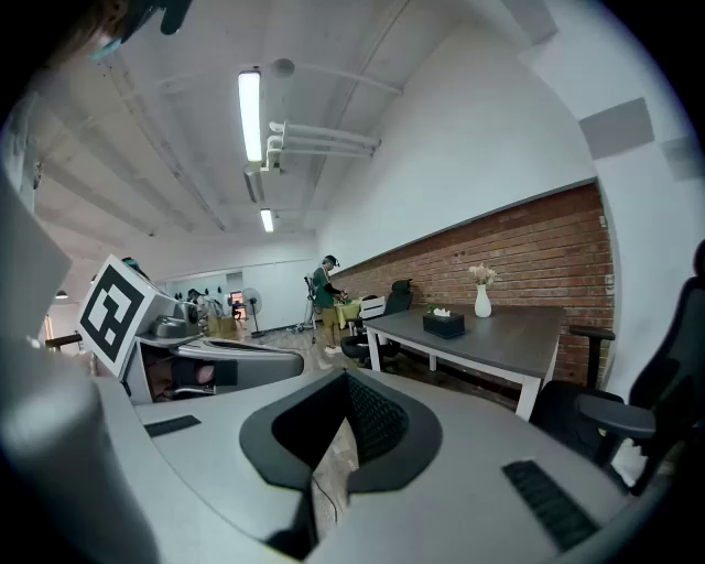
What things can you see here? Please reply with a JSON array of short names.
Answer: ["table", "vase with flowers", "tissue box", "office chairs", "brick wall", "ceiling lights", "standing fan", "person in a green top", "black and white square marker", "pipes"]
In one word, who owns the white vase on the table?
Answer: Unknown
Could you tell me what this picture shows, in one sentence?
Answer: It's a wide fisheye view of a bright room with a dark-topped table holding a vase of flowers and a tissue box beside a brick wall, with office chairs nearby, a person standing further back, and grey gripper parts in the foreground.
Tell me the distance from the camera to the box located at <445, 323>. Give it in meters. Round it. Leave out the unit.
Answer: 0.7
